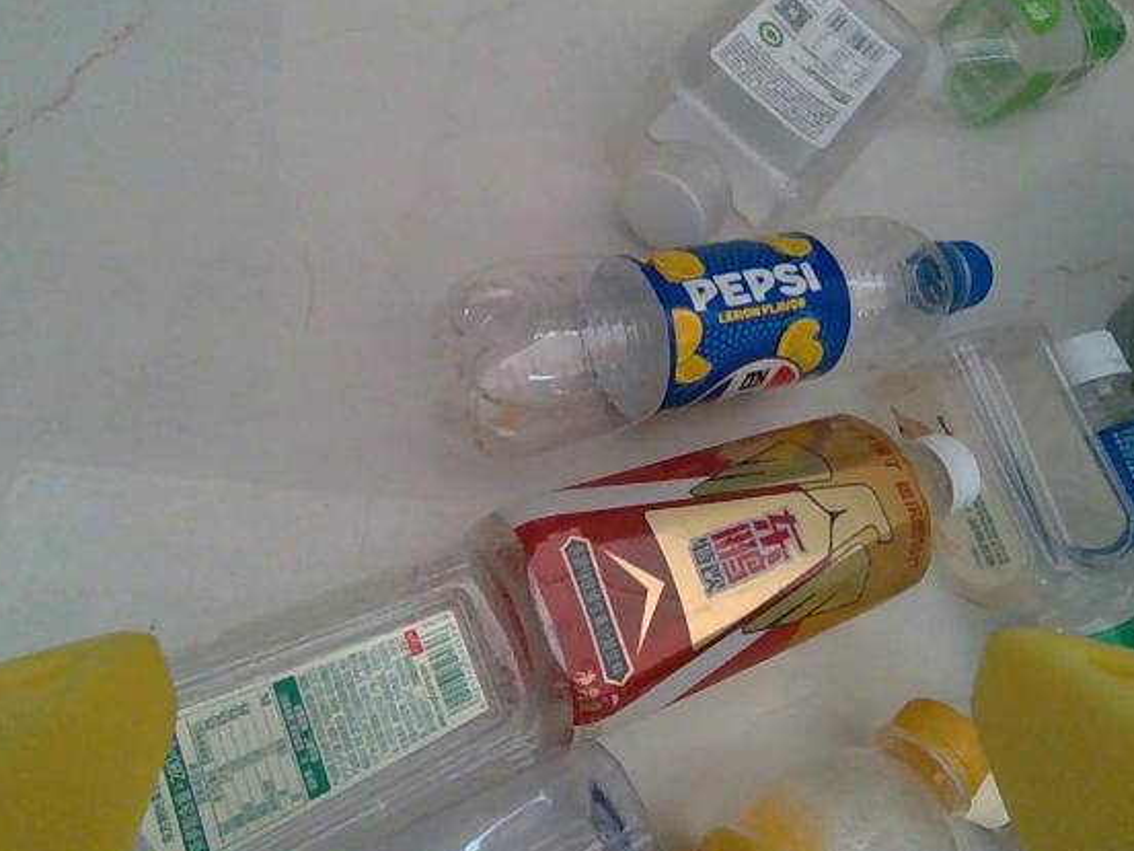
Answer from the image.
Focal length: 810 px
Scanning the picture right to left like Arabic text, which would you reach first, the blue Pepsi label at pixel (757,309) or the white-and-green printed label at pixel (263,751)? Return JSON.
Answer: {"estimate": "the blue Pepsi label"}
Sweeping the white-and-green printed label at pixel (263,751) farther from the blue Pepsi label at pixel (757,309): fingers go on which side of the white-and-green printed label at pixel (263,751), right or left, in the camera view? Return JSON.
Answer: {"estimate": "right"}
